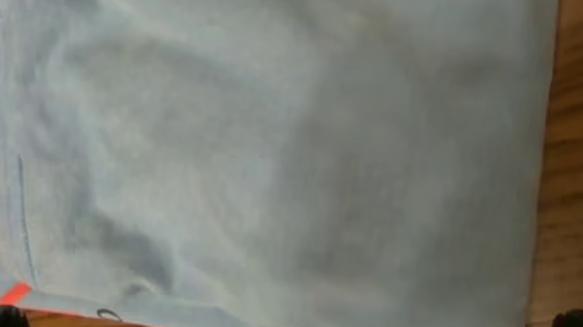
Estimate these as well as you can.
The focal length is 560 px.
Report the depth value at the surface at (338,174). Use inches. Looks like 7.7 inches.
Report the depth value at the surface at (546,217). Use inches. Looks like 7.2 inches.
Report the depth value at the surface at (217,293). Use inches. Looks like 9.0 inches.
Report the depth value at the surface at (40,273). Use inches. Looks like 10.1 inches.
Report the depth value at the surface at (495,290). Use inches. Looks like 7.7 inches.
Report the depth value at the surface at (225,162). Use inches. Looks like 8.2 inches.
